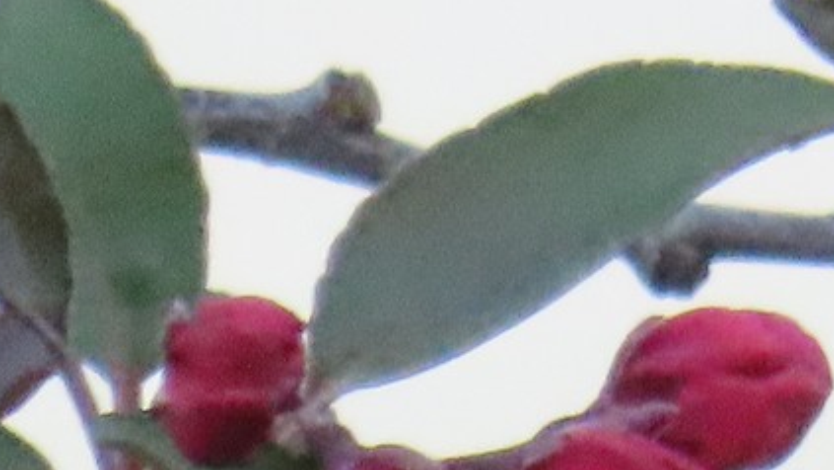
how far apart the red flower bud at (720, 386) and the green leaf at (543, 204)
(in mm)
-> 14mm.
What distance separates the red flower bud at (720, 386) from the camera?
[A] 146mm
[B] 74mm
[C] 286mm
-> [C]
depth from camera for the green leaf at (543, 204)
[A] 56mm
[B] 284mm
[C] 165mm
[D] 96mm
-> [B]
Quick one: depth of the point at (115, 149)?
[A] 612mm
[B] 293mm
[C] 424mm
-> [B]
How far apart are the point at (115, 149) and the point at (381, 342) in real space, point to point?
[A] 25mm
[B] 49mm
-> [A]
From this vantage point, how far off is the point at (570, 198)?
[A] 284mm
[B] 445mm
-> [A]
